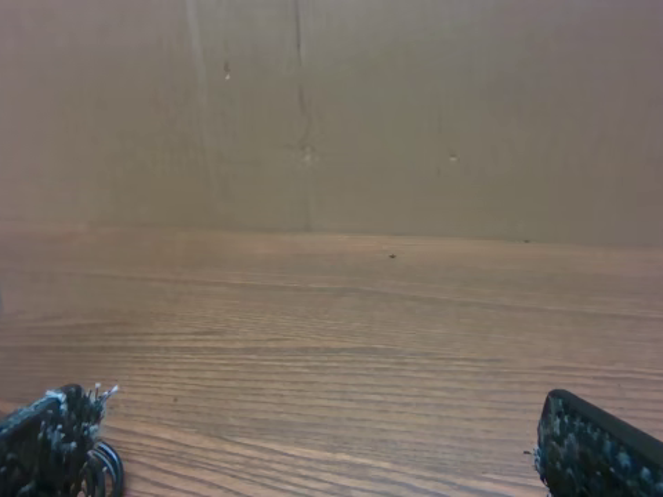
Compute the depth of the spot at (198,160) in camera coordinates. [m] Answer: 0.646m.
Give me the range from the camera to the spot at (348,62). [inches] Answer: 21.7in.
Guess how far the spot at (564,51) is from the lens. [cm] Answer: 50.1cm.
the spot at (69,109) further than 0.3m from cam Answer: Yes.
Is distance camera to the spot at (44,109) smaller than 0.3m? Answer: No.
